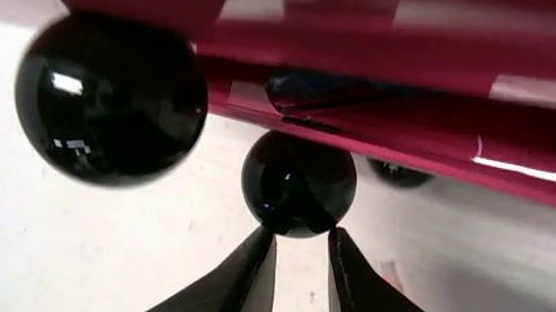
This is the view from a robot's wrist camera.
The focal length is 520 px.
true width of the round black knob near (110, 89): 1.2 in
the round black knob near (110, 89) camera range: 3.0 in
